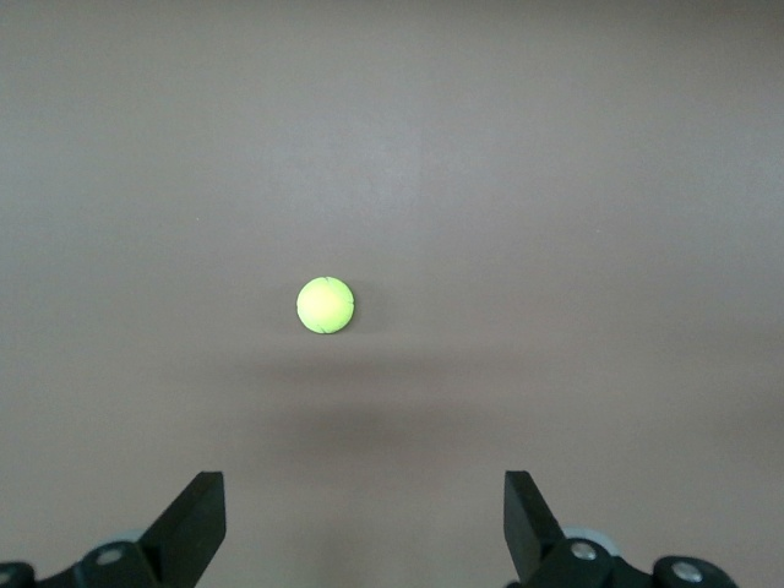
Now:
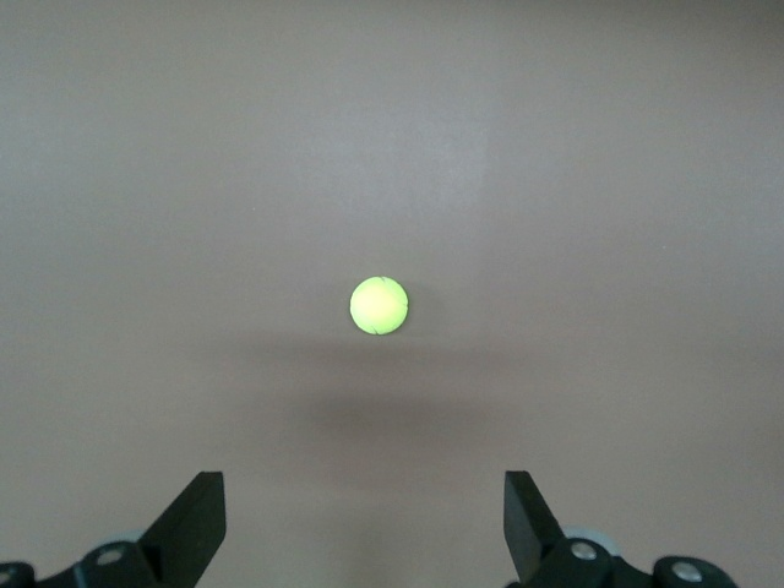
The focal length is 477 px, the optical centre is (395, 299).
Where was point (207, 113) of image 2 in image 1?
[145, 126]
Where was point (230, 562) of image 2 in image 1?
hidden
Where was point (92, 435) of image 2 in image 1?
[46, 454]
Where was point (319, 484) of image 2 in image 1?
[279, 486]
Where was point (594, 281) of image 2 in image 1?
[533, 268]
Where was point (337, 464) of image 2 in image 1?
[296, 465]
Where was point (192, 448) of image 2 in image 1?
[150, 460]
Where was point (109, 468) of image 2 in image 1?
[66, 486]
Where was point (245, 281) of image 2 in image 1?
[193, 289]
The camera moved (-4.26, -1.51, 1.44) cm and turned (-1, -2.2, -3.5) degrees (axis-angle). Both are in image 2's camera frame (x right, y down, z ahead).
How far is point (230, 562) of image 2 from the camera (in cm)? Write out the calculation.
Same point in image 1: hidden, so can't triangulate
Depth by eye ≈ 62.2 cm
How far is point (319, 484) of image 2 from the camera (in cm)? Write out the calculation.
Same point in image 1: (279, 486)
Lens distortion: small
Without the rotation = (279, 486) rotated by (1, 2.2, 3.5) degrees = (288, 468)
Parallax in x = 288 − 319 = -31 px
Pixels from centre = 288 − 395 = -107 px
Depth = (focal length × move right − pixels from centre × move ahead) / parallax = (477 × (-4.26) − (-107) × 1.44) / (-31) = (-2032.02 − (-154.08)) / (-31) = -1877.94 / (-31) = 60.6 cm
